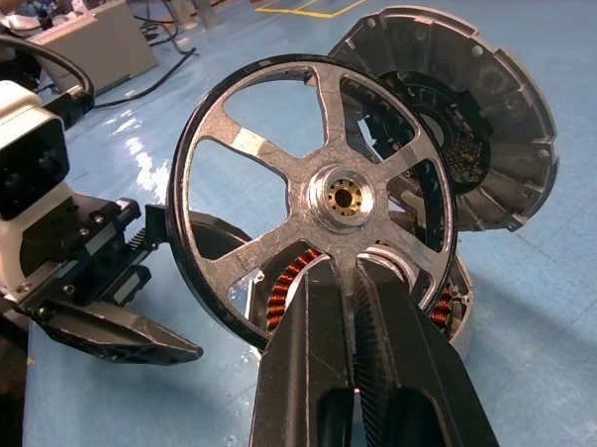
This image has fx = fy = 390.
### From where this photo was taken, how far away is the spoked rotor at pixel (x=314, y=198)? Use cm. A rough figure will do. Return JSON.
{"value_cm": 10}

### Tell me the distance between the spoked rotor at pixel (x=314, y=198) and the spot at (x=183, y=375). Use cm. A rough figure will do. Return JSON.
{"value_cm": 15}

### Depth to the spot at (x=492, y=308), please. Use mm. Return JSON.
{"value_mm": 176}

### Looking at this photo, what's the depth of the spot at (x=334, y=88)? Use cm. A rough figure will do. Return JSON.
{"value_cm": 10}

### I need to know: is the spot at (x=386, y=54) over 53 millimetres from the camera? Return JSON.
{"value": true}

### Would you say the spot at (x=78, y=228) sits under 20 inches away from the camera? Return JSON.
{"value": true}

